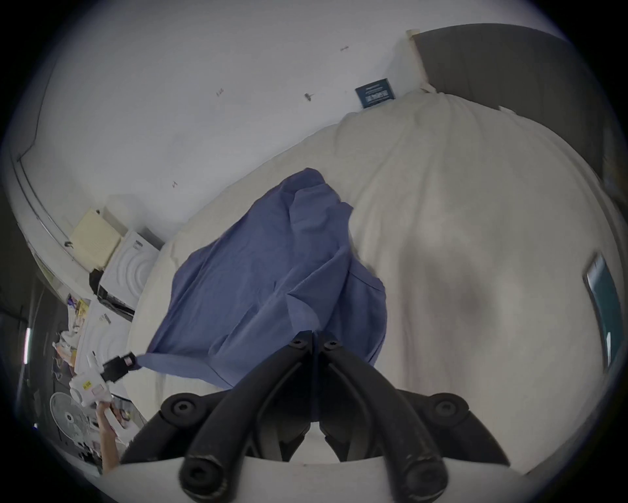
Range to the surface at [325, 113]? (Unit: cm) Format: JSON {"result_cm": 74.8}
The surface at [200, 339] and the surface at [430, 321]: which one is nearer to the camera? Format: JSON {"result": "surface at [430, 321]"}
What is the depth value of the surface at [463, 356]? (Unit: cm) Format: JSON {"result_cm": 12.7}
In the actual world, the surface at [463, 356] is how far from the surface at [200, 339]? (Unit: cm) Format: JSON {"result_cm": 43.4}
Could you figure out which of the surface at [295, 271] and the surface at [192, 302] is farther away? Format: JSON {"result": "surface at [192, 302]"}
